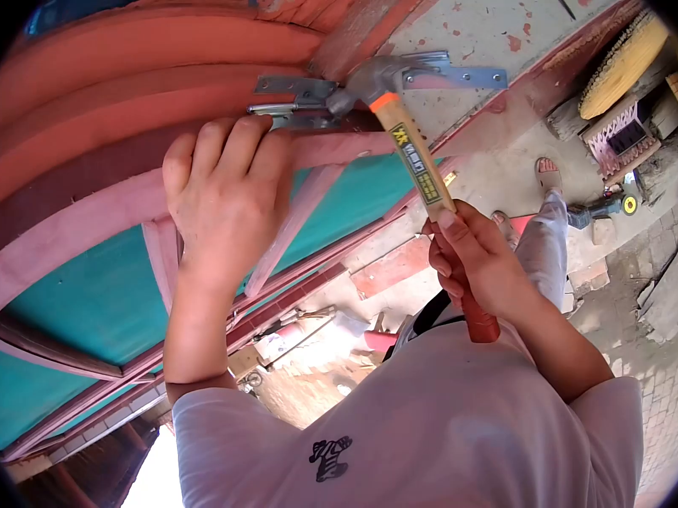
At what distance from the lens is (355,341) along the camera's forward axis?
2075 mm

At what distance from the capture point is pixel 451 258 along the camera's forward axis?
0.217 meters

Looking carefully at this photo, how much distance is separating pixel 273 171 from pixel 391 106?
11.9 centimetres

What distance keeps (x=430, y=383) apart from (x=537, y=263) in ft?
1.511

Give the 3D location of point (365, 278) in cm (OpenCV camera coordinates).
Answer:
(19.2, 17.8, 184.4)

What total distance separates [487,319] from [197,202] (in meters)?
0.254

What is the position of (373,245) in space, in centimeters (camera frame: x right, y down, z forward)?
(22.6, -5.7, 169.3)

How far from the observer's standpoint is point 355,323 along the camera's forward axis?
2078 millimetres

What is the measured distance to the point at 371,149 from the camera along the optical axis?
318 millimetres

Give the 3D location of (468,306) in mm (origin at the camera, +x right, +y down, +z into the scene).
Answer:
(122, 49, 220)

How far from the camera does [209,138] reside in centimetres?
12.9

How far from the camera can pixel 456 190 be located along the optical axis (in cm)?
119.1

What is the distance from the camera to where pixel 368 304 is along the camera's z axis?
1923 millimetres

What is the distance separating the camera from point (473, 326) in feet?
0.729

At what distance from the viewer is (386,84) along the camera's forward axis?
0.190 metres
